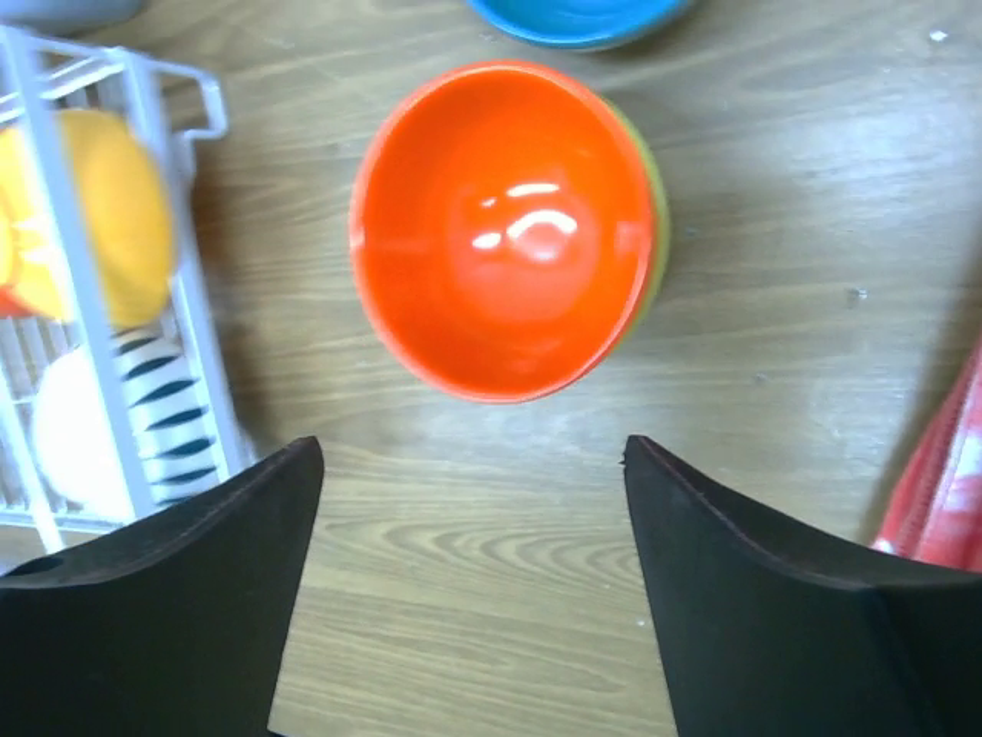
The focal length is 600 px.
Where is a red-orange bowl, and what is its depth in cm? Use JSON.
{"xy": [502, 226], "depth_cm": 22.8}
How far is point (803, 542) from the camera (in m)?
0.08
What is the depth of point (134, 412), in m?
0.29
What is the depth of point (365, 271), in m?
0.23
